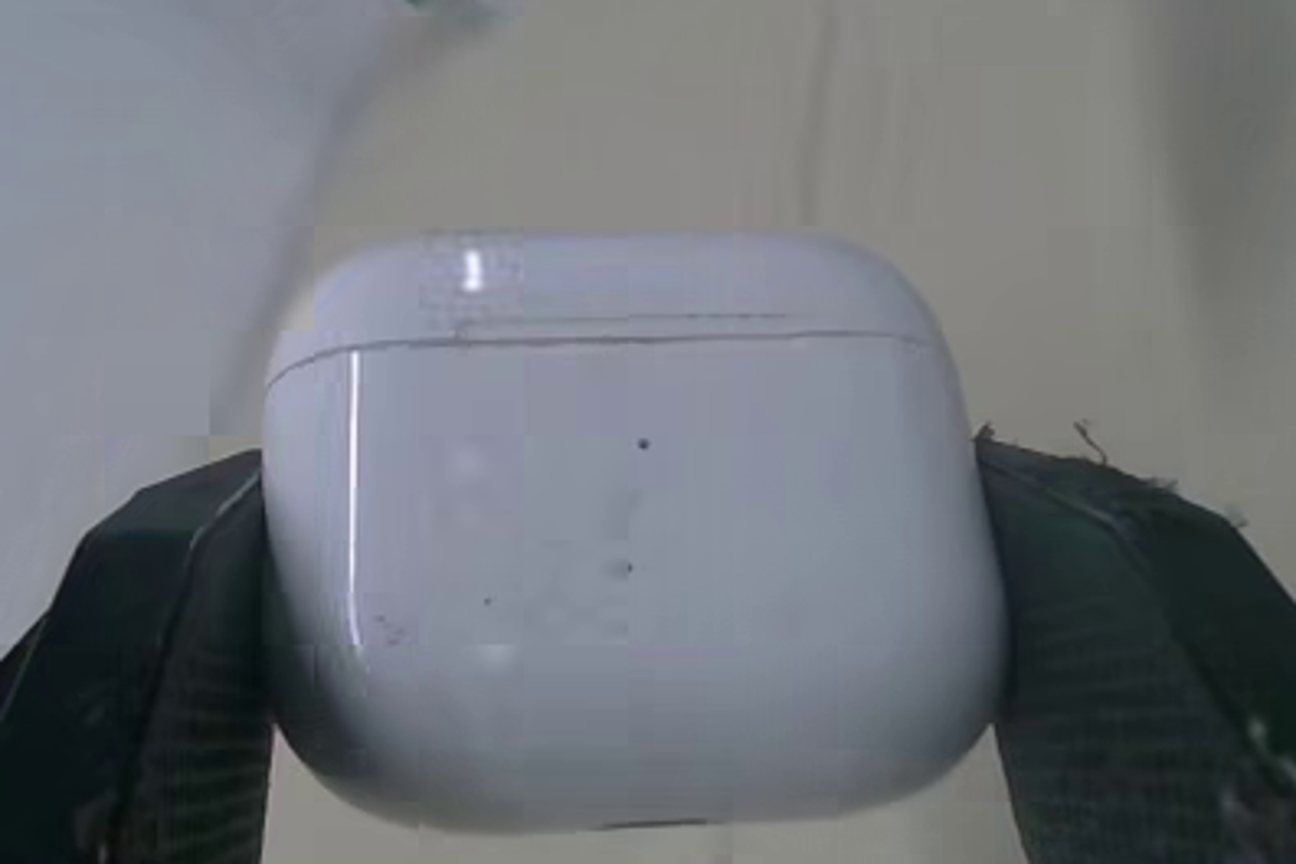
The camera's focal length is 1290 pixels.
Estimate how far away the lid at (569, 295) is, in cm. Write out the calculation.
Actual size ≈ 4.5 cm
Edge pixels: (298, 311), (903, 276)
Size in pixels = √((903 − 298)² + (311 − 276)²) = 606 px
Distance from the camera = focal length × actual size ÷ size in pixels = 1290 × 4.5 ÷ 606 = 9.6 cm
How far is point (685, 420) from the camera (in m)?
0.088
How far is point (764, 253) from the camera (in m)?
0.096
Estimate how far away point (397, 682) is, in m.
0.081
